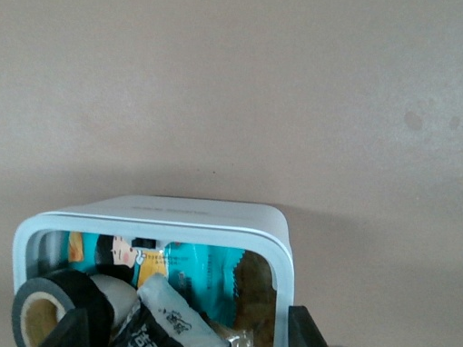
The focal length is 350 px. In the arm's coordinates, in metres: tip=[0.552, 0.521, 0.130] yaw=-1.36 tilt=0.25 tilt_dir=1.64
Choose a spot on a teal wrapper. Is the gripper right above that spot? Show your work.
Teal wrapper: at (191, 272)
Where the gripper would land: (202, 294)
Offset right in the picture ≈ -0.006 m
Offset up in the picture ≈ 0.012 m
Picture right, in the arm's axes = (cos(yaw), sin(yaw)) = (cos(-1.36), sin(-1.36)) = (0.209, -0.978)
Picture up, in the arm's axes = (-sin(yaw), cos(yaw)) = (0.978, 0.209)
Move = offset right * picture right + offset up * picture up = -0.006 * (0.209, -0.978) + 0.012 * (0.978, 0.209) = (0.010, 0.008) m
New position = tip + move = (0.552, 0.521) + (0.010, 0.008) = (0.562, 0.529) m
Distance to move = sqrt(0.010^2 + 0.008^2) = 0.013 m
Lined up (within 0.02 m)? 0.013 < 0.02, so yes
